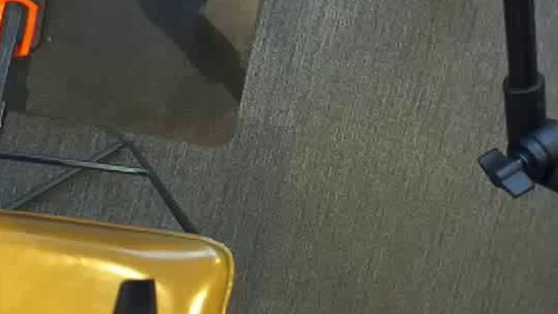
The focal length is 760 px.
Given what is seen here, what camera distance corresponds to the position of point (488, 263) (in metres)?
1.690

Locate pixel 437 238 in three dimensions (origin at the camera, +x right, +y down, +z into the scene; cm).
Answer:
(33.9, 17.8, 164.5)

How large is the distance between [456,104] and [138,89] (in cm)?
115.9

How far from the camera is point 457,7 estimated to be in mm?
1600

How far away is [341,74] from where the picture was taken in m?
1.535

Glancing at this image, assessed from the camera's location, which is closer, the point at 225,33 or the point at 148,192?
the point at 225,33

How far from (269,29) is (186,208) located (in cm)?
38.0

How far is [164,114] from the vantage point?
0.573 meters

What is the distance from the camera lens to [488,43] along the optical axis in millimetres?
1628

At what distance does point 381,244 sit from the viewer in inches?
63.25

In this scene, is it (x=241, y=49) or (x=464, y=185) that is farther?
(x=464, y=185)

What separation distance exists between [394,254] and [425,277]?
93 mm

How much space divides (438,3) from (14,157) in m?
0.886

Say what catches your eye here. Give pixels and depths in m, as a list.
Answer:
- dark table (150, 49): 0.566 m

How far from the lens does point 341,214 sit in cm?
157.1

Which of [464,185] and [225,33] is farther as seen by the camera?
[464,185]

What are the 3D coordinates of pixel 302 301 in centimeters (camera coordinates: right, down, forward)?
(4.8, 30.3, 156.6)

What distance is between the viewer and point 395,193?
1.602m
